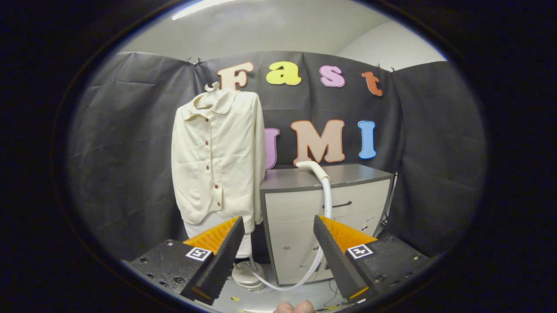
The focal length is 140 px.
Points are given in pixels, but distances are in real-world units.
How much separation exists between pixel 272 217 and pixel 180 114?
61.6cm

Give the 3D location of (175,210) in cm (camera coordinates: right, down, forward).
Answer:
(-58.5, 30.1, 57.5)

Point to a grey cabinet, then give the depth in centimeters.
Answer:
(296, 208), 46.0 centimeters

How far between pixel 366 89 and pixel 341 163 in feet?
2.320

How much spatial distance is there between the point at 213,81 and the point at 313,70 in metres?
0.702

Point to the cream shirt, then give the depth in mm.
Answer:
(217, 156), 475 mm

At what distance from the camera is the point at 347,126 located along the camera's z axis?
86.0cm

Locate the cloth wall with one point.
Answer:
(121, 143)

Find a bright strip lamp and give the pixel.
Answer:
(198, 8)

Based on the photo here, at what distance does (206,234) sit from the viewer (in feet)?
0.326

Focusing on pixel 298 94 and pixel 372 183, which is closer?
pixel 372 183

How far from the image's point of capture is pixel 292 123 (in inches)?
32.92

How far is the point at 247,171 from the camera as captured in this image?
475 mm

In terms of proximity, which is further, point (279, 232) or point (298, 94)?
point (298, 94)

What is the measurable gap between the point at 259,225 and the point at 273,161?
465mm

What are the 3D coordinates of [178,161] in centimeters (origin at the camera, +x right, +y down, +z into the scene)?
(-42.8, -0.6, 47.5)

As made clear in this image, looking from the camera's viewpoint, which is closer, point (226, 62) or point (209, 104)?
point (209, 104)

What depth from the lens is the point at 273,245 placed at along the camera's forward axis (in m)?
0.482

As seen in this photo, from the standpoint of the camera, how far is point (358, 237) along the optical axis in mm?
91

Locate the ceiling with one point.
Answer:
(282,30)

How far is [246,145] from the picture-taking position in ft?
1.559

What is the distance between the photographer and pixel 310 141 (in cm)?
86.1
